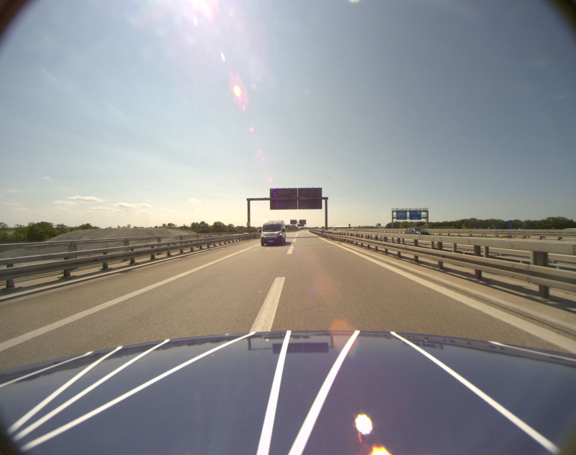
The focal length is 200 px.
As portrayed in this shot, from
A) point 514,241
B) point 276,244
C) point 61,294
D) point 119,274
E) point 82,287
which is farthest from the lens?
point 514,241

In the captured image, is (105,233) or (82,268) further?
(105,233)

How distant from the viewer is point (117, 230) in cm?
7579

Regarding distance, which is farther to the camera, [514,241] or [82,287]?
[514,241]

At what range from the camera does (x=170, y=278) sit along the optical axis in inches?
283

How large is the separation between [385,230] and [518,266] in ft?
165

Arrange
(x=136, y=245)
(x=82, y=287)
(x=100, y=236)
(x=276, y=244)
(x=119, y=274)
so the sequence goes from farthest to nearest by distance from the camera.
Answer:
(x=100, y=236) → (x=276, y=244) → (x=136, y=245) → (x=119, y=274) → (x=82, y=287)

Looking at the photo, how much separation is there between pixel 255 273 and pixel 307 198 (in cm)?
3152

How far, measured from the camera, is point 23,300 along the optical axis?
201 inches

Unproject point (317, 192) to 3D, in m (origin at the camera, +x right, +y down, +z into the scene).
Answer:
(5.50, -7.19, 38.59)

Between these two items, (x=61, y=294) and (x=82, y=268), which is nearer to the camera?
(x=61, y=294)

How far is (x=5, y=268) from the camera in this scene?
5.33 meters

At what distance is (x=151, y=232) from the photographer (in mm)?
71045

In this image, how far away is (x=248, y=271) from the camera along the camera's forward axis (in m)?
8.04

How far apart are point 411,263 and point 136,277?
10.8 meters

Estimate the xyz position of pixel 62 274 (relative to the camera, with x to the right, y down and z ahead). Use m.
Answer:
(-7.16, 1.42, 6.39)

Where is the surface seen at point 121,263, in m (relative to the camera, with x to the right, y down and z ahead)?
(-8.18, 1.66, 9.88)

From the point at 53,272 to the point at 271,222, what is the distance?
48.7ft

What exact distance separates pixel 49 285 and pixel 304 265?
866cm

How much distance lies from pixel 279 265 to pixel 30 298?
7.31 meters

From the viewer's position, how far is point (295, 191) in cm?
3873

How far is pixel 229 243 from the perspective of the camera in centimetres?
2325

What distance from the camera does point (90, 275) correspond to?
7.67 metres
